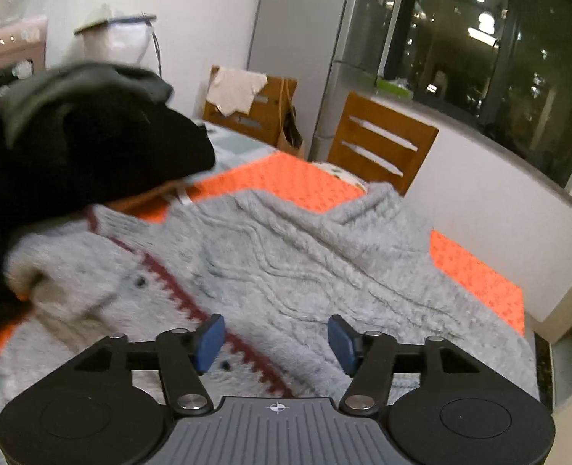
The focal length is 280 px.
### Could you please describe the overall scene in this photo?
A grey garment with a dark red stripe is spread over a table with a bright orange covering, and black gripper parts show along the bottom edge. Wooden chairs stand on the far side of the table. Behind them are a pale wall and a dark window.

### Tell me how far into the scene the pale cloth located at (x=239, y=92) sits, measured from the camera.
about 1125mm

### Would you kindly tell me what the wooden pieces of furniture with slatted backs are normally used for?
Sitting on

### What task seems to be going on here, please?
Handling laundry, perhaps folding a garment

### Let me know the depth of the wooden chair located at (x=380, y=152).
about 1059mm

